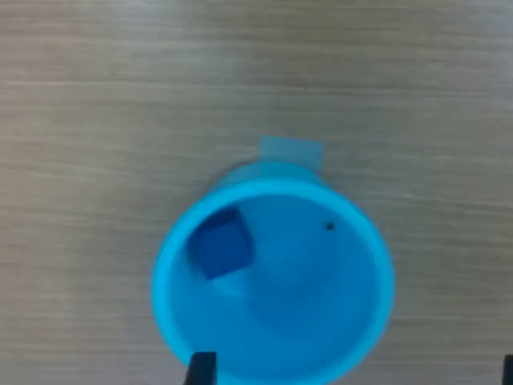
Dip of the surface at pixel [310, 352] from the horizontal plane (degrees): 89
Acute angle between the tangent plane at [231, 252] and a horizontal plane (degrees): 18
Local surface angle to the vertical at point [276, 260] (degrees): 85
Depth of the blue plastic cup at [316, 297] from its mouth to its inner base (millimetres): 67
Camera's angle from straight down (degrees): 17
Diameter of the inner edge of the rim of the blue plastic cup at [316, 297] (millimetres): 90
